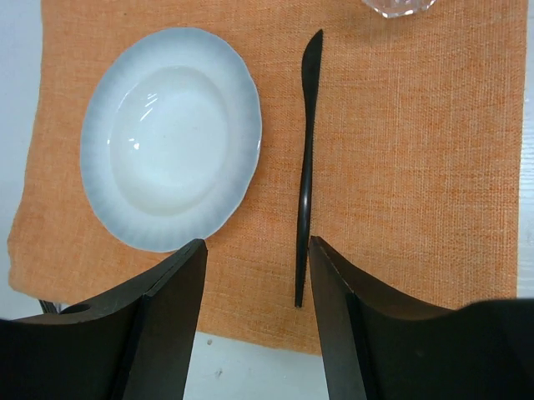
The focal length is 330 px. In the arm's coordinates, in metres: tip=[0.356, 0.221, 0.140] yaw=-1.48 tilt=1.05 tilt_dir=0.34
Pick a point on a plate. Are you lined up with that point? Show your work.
Plate: pixel (169, 146)
Where the gripper would land, going straight down: (319, 244)
Offset right in the image ~ -0.129 m
Offset up in the image ~ 0.089 m
Image right, in the arm's axes = (cos(yaw), sin(yaw)) = (cos(-1.48), sin(-1.48)) = (0.091, -0.996)
Image up, in the arm's axes = (-sin(yaw), cos(yaw)) = (0.996, 0.091)
Move = offset right * image right + offset up * image up = -0.129 * (0.091, -0.996) + 0.089 * (0.996, 0.091) = (0.077, 0.137) m
Goal = tip + move = (0.356, 0.221) + (0.077, 0.137) = (0.433, 0.358) m
Distance to move = sqrt(0.077**2 + 0.137**2) = 0.157 m
Lined up (within 0.02 m)? 0.157 >= 0.02, so no
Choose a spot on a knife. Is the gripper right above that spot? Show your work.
Knife: pixel (310, 70)
Where the gripper would land, going straight down: (319, 244)
Offset right in the image ~ 0.001 m
Offset up in the image ~ 0.133 m
Image right, in the arm's axes = (cos(yaw), sin(yaw)) = (cos(-1.48), sin(-1.48)) = (0.091, -0.996)
Image up, in the arm's axes = (-sin(yaw), cos(yaw)) = (0.996, 0.091)
Move = offset right * image right + offset up * image up = 0.001 * (0.091, -0.996) + 0.133 * (0.996, 0.091) = (0.133, 0.011) m
Goal = tip + move = (0.356, 0.221) + (0.133, 0.011) = (0.489, 0.232) m
Distance to move = sqrt(0.133**2 + 0.011**2) = 0.133 m
Lined up (within 0.02 m)? 0.133 >= 0.02, so no
